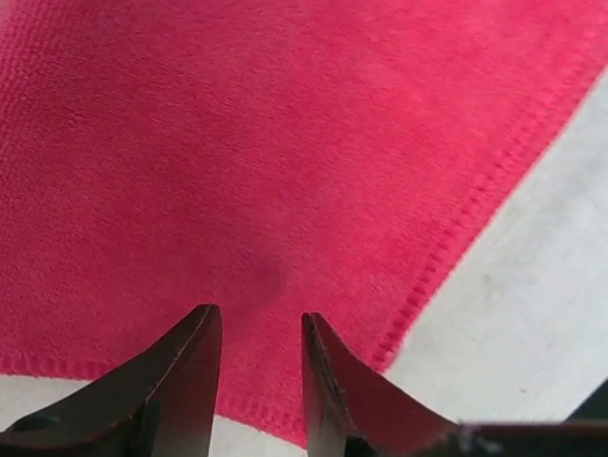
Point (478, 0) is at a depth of 0.140 meters.
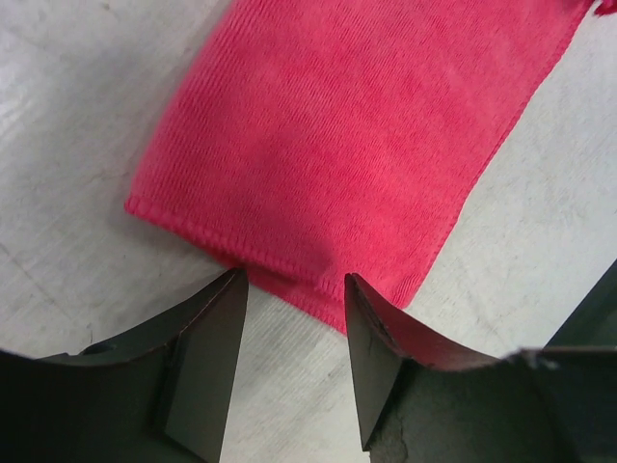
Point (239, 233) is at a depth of 0.142 meters.
